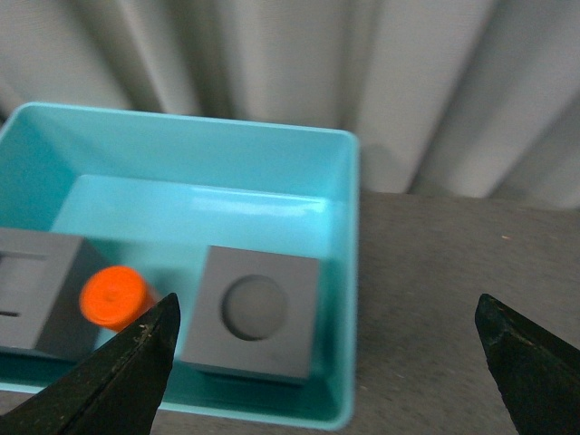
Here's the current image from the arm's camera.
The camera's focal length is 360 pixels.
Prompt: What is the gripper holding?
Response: The gripper isn't holding anything.

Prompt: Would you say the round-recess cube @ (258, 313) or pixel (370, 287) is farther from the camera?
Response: Pixel (370, 287).

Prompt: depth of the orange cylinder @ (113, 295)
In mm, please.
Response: 267 millimeters.

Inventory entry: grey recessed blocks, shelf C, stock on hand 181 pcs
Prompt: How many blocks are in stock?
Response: 181 pcs

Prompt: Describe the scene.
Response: A teal tray sits on a dark, speckled surface in front of a pale grey curtain-like backdrop. Inside it are two grey blocks with recesses and a small orange cylindrical object. Two black gripper fingers reach in from the bottom of the view.

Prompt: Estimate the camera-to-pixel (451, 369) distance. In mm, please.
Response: 324 millimeters.

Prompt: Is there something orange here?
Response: Yes, there is an orange object.

